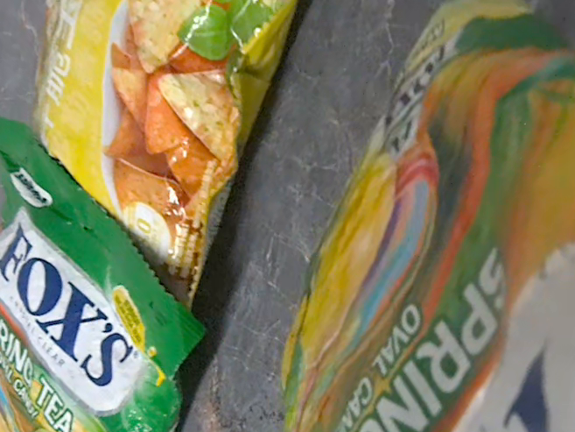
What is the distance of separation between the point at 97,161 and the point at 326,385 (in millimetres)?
134

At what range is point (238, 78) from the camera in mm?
200

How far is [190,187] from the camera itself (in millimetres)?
208

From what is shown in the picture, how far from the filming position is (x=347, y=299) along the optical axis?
0.126 metres

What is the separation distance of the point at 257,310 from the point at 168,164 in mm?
58

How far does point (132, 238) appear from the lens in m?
0.220

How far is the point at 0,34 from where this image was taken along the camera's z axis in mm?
388

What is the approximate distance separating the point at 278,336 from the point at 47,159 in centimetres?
10.4

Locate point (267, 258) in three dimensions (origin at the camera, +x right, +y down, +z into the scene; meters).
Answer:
(-0.006, 0.016, 0.226)

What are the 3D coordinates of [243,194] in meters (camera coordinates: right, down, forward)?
(-0.015, -0.006, 0.238)

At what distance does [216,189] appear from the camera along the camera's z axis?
207 mm

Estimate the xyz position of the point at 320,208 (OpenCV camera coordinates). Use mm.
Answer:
(12, -1, 210)

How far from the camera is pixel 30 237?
25.2 cm

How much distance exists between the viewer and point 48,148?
245 mm

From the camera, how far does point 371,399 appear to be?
10.3 cm
